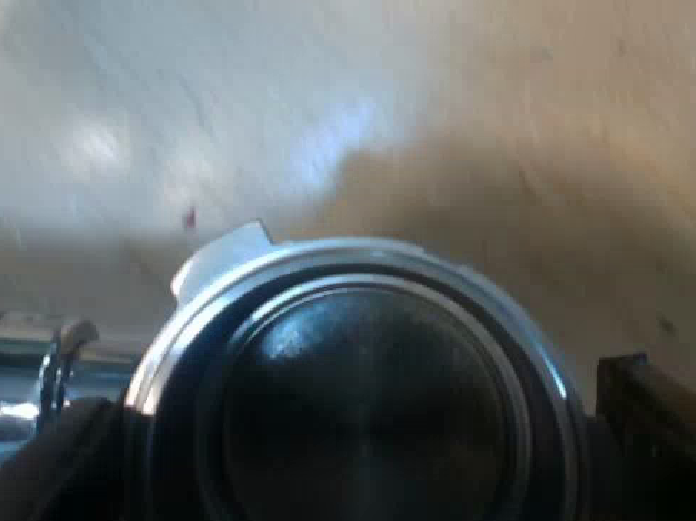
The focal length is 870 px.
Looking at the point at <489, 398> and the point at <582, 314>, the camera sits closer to the point at <489, 398>.
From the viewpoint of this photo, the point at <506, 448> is 117 mm away.
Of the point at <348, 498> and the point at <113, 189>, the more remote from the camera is the point at <113, 189>.
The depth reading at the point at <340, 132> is 183 mm.
